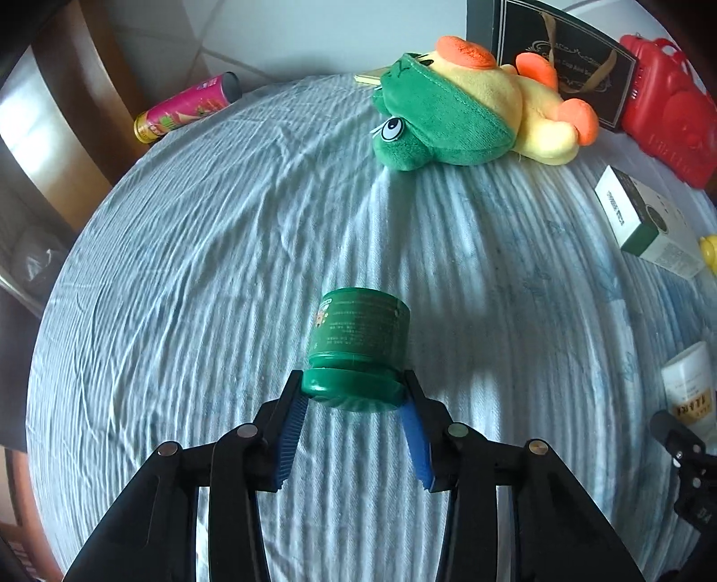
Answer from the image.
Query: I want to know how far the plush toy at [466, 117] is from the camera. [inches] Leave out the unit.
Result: 5.0
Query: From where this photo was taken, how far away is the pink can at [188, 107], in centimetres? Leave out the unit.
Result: 28.9
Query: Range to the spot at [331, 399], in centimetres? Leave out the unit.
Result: 9.5
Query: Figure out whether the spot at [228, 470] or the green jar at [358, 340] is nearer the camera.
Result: spot at [228, 470]
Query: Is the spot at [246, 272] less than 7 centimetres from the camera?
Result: No.
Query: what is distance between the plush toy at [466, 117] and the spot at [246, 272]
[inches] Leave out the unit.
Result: 6.6
